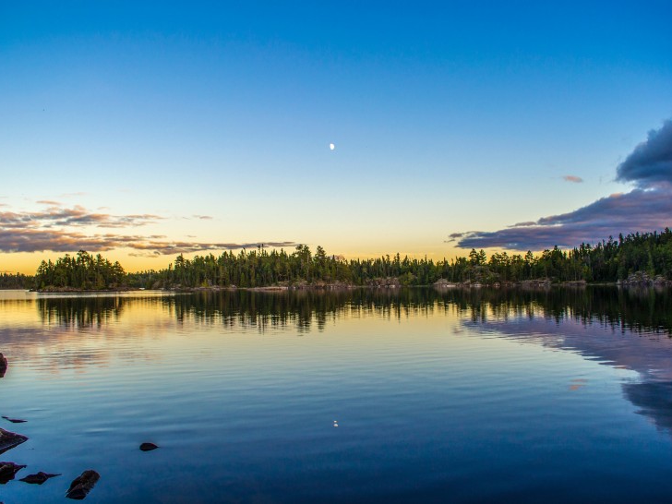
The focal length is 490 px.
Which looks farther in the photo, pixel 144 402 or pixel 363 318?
pixel 363 318

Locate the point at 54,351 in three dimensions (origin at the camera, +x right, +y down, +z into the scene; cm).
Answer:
(-2428, 860, 4198)

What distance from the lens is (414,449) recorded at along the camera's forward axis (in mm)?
17092

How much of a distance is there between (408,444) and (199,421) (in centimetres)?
888

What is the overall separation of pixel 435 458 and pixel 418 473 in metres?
1.39

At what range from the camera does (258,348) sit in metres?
42.0

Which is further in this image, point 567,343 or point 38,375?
point 567,343

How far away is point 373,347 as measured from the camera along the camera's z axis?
1654 inches

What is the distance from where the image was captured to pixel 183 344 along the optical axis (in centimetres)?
4574

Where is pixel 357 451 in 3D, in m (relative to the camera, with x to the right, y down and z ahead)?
(0.74, 6.84, 16.84)

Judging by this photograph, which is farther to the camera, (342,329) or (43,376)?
(342,329)

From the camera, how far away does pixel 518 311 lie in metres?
79.7

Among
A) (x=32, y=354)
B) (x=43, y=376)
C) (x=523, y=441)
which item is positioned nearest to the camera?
(x=523, y=441)

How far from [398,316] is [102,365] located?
49.2m

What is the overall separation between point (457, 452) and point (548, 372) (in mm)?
15646

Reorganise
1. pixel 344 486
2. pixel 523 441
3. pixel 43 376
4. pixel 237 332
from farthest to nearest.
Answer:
pixel 237 332
pixel 43 376
pixel 523 441
pixel 344 486

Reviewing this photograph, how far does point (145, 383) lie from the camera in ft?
93.4

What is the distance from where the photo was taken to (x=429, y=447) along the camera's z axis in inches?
681

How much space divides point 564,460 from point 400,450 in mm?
5224

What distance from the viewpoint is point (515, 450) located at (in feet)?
55.5

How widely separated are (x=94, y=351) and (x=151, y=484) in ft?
103

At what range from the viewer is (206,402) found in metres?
23.9

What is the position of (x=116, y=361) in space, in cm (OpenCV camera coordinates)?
(-1648, 825, 3663)
